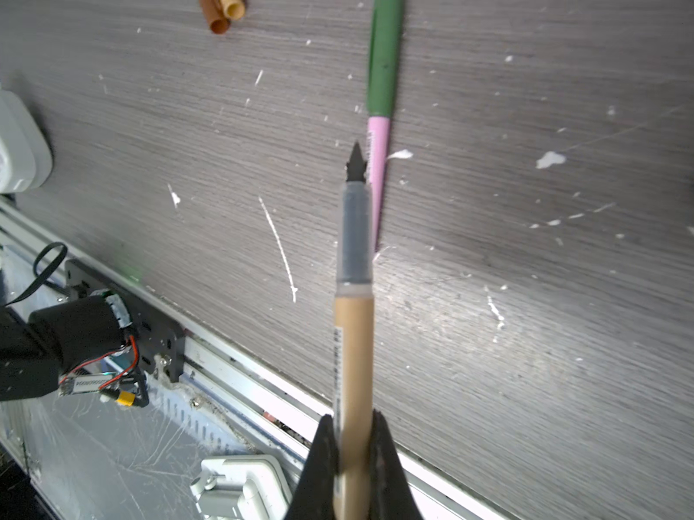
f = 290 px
Prompt: If I'm looking through this camera, how far away is the tan pen seen at <353, 347>? Roughly is fine.
Response: About 3 in.

Prompt: Please compare the spot at <397, 99> and the spot at <290, 421> and say which is nearer to the camera.
Response: The spot at <397, 99>.

Prompt: How much distance separates the camera from the spot at <576, 400>? Roughly is fine.
Response: About 6 in.

Prompt: Is it the spot at <321, 337> or the spot at <39, 404> that's farther from the camera?
Response: The spot at <39, 404>.

Prompt: Relative to the camera, is the spot at <446, 445> nearer than the spot at <9, 447>? Answer yes or no.
Response: Yes.

